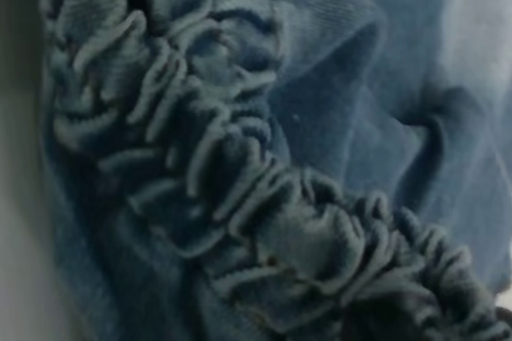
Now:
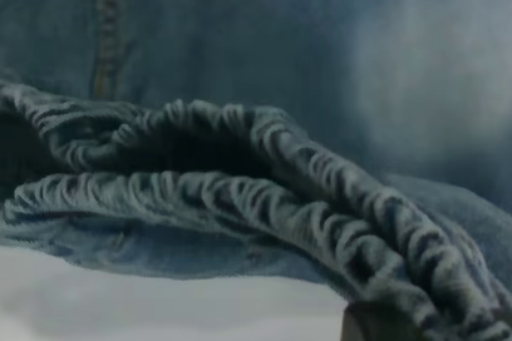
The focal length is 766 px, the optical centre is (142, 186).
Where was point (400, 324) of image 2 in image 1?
on the gripper
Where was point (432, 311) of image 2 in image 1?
on the gripper
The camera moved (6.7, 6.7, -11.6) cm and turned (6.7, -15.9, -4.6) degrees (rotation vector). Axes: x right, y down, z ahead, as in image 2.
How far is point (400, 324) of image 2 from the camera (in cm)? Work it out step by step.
In image 1: it moves with the camera, so can't triangulate
Depth by eye ≈ 11.5 cm
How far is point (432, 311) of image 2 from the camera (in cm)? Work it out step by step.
In image 1: it moves with the camera, so can't triangulate
Depth by eye ≈ 12.0 cm
